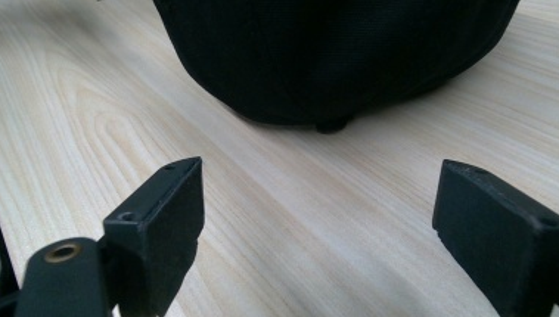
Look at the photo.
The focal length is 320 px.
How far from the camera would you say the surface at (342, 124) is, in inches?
Around 6.8 inches.
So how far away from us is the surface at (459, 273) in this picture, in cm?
Around 11.9 centimeters.
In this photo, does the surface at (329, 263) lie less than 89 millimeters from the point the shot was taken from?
Nope.
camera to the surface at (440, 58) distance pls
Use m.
Around 0.142 meters.
